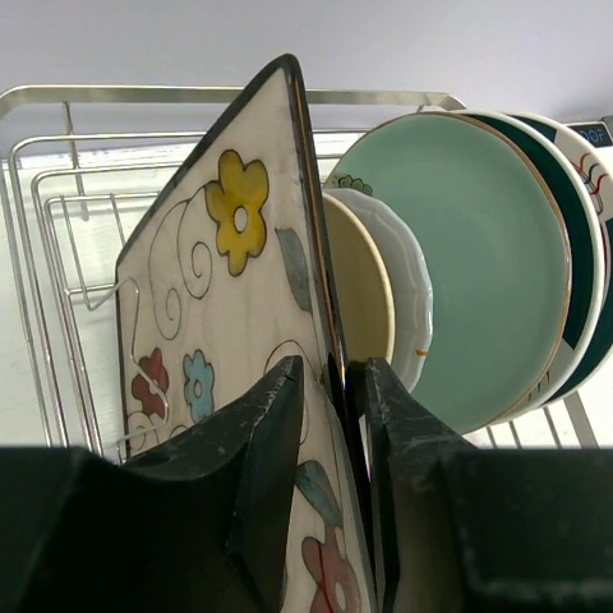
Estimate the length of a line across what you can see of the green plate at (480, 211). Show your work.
Real size: about 17.7 cm
Edge pixels: (409, 115), (524, 396)
Size in pixels = sqrt((524 - 409)^2 + (396 - 115)^2) = 304 px
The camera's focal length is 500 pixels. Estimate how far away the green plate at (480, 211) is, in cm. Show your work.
Distance from the camera = focal length * real size / size in pixels = 500 * 17.7 / 304 = 29.1 cm
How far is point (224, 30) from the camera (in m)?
0.310
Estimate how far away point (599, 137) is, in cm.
64.2
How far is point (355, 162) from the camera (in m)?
0.338
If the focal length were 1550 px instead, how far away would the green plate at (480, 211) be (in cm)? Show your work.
Distance from the camera = focal length * real size / size in pixels = 1550 * 17.7 / 304 = 90.2 cm
